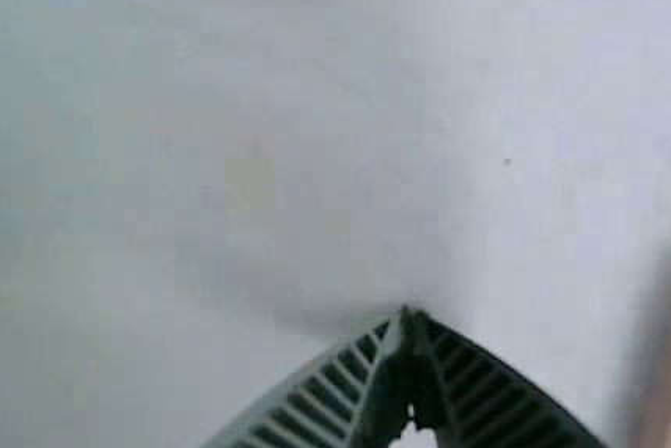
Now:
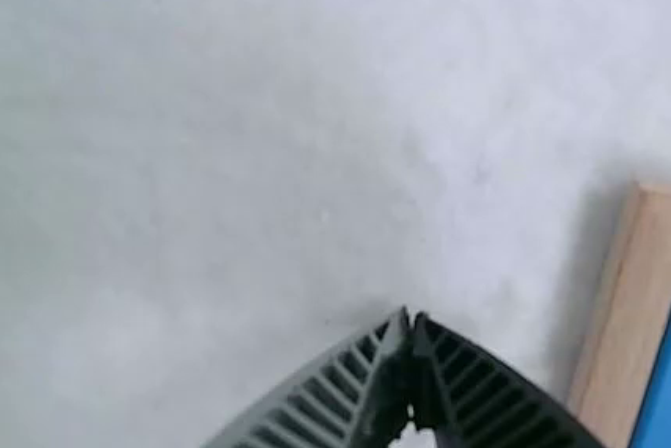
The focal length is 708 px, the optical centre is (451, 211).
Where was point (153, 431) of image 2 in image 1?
out of view
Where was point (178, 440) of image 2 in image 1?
out of view
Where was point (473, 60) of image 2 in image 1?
out of view
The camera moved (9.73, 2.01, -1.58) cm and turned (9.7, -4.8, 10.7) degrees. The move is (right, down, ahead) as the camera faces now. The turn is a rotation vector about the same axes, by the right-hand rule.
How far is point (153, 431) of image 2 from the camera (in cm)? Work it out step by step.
Match in image 1: out of view, so can't triangulate
Depth: about 12.8 cm
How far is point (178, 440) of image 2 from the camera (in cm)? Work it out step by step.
Match in image 1: out of view, so can't triangulate
Depth: about 12.9 cm
